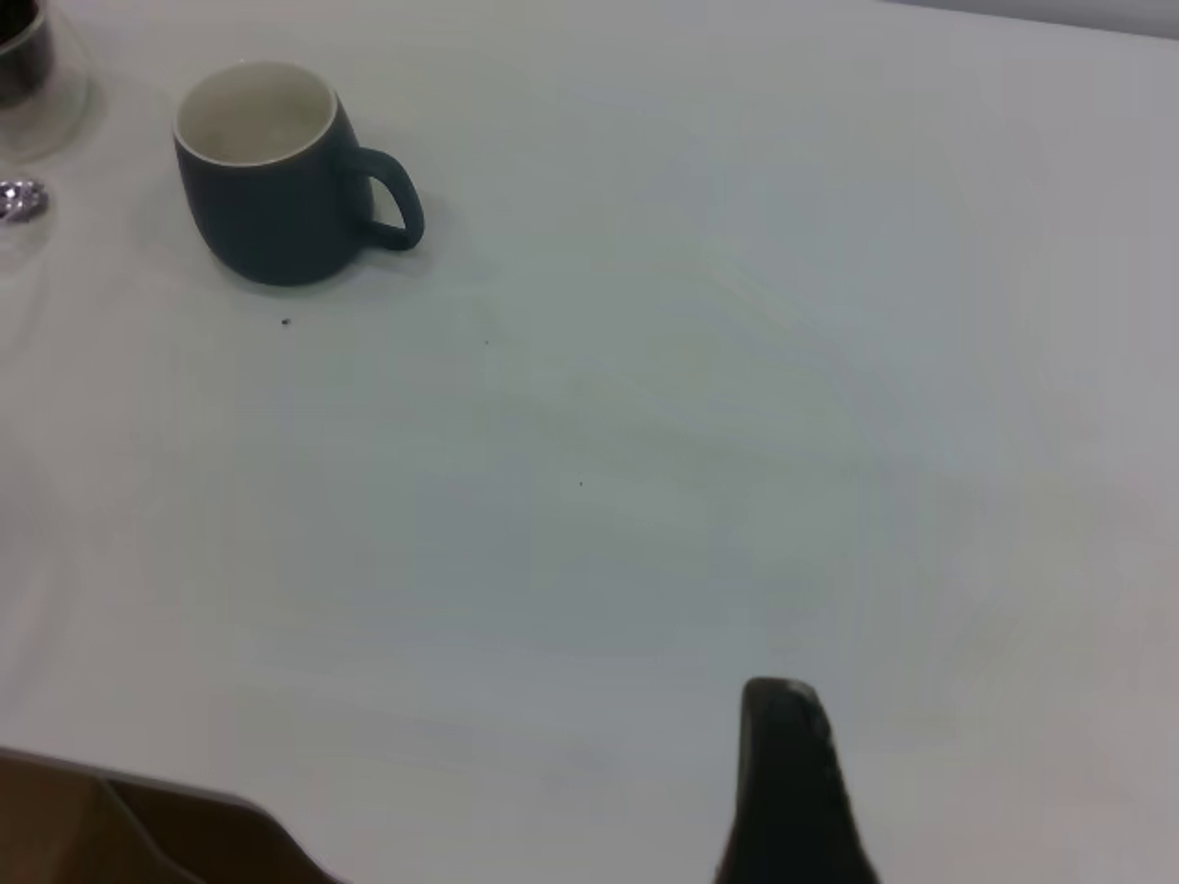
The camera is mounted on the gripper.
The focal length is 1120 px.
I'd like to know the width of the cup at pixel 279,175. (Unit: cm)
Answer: 9.1 centimetres
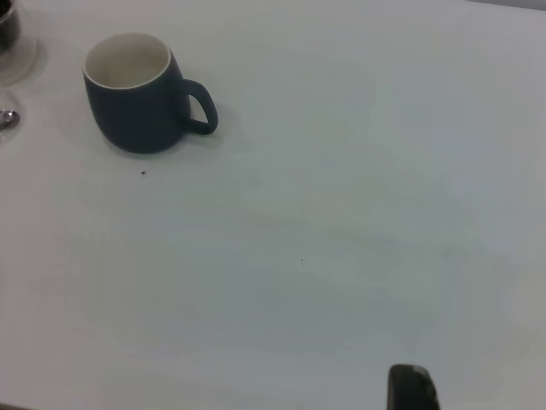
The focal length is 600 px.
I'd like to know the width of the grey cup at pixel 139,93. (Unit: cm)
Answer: 9.1 centimetres
